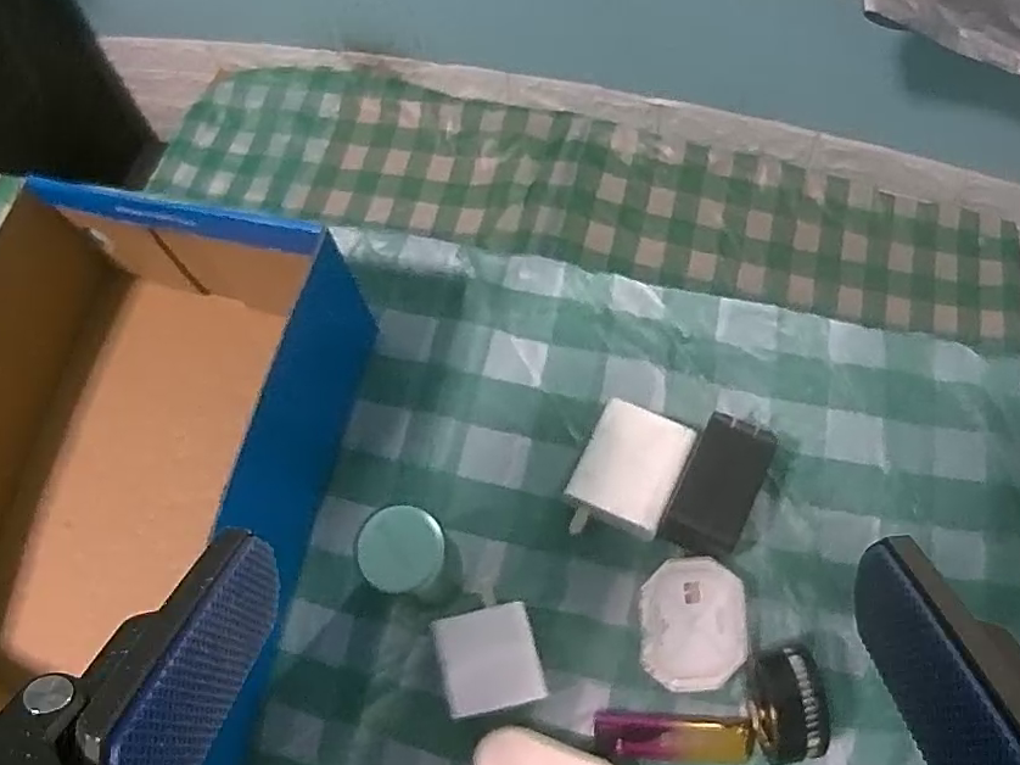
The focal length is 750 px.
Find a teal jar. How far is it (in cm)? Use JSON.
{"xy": [405, 551], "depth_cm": 32.5}
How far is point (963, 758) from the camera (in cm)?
7.2
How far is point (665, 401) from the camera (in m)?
0.421
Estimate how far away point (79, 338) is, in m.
0.446
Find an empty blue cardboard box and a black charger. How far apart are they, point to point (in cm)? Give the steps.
Empty blue cardboard box: pixel (338, 329), depth ≈ 38.6 cm
Black charger: pixel (722, 487), depth ≈ 35.9 cm
Offset across the image ≈ 21.2 cm
Depth offset = 38.6 - 35.9 = 2.7 cm
Total distance = sqrt(offset across the image^2 + depth offset^2) = sqrt(21.2^2 + 2.7^2) = 21.4 cm
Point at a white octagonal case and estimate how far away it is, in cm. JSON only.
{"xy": [691, 627], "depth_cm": 34.6}
